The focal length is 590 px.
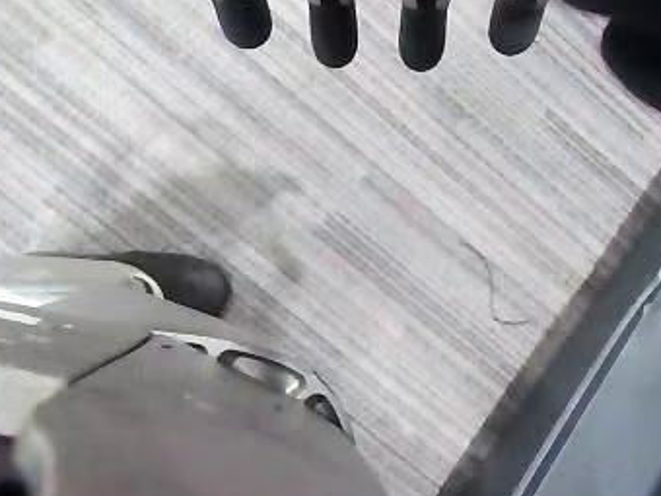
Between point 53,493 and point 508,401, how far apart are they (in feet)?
1.840

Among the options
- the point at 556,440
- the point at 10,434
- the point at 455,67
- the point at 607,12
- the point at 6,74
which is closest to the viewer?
the point at 607,12

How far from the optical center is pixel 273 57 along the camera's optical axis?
59.9cm

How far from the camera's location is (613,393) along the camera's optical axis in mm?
494

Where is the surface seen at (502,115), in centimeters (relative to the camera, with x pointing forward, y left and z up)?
(62.3, -19.0, 14.6)

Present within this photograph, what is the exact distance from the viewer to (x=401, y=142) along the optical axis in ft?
2.002

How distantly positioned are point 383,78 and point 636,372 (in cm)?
37.3

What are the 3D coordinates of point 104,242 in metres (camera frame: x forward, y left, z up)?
(0.577, 0.207, 0.008)

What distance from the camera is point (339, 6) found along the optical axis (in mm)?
166

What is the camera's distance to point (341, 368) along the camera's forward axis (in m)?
0.592

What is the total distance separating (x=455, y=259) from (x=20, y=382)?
50.2 centimetres

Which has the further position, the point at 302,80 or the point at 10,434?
the point at 302,80

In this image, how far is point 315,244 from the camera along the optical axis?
596 millimetres

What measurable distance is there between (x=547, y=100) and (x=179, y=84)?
392mm

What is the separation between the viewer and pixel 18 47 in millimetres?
573

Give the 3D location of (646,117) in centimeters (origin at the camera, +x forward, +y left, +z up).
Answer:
(63.9, -36.6, 15.1)

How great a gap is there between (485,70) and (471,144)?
8.6 cm

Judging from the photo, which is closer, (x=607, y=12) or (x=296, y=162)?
(x=607, y=12)

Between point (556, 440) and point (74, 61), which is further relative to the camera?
point (74, 61)

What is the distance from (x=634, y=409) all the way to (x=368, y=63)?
417mm

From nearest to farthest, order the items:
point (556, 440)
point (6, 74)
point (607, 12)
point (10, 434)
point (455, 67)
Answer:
point (607, 12), point (10, 434), point (556, 440), point (6, 74), point (455, 67)

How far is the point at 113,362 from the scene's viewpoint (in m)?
0.186

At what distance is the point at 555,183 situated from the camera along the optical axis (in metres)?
0.626
